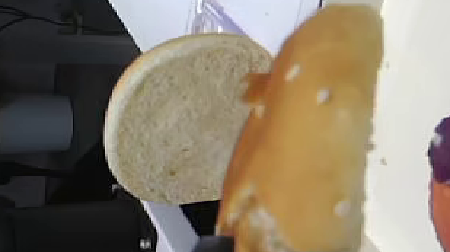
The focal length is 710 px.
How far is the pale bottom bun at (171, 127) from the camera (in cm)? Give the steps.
Actual size ≈ 8.7 cm
Edges: (145, 198), (208, 33)
Size in the image = √((208 − 145)² + (198 − 33)²) = 177 px
Depth = focal length × actual size ÷ size in the image = 710 × 8.7 ÷ 177 = 34.9 cm
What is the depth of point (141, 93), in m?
0.321
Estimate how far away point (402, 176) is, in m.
0.287
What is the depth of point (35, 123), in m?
3.418
